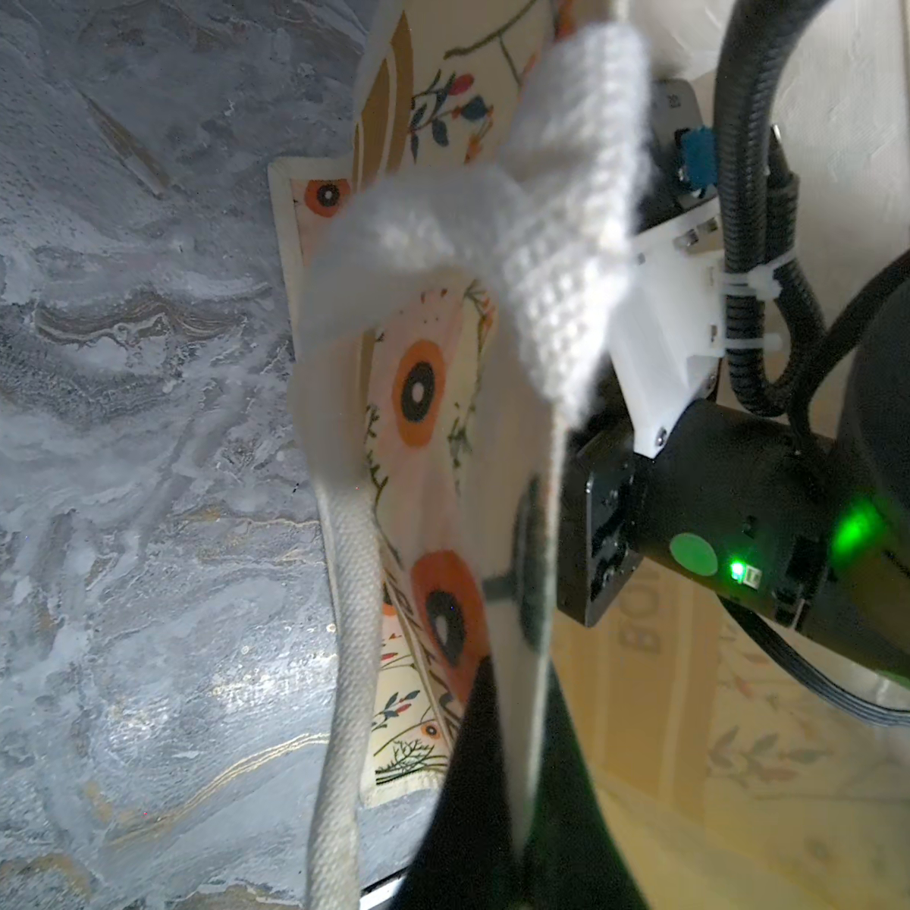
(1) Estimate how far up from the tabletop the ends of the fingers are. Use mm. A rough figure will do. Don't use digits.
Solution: Two hundred forty-five millimetres.
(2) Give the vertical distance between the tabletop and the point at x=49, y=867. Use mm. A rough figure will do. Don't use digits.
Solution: Zero millimetres.
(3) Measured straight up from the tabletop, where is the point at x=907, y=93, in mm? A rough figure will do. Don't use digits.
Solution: Two hundred thirty millimetres.
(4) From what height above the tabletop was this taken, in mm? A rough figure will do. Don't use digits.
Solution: Three hundred twenty-seven millimetres.
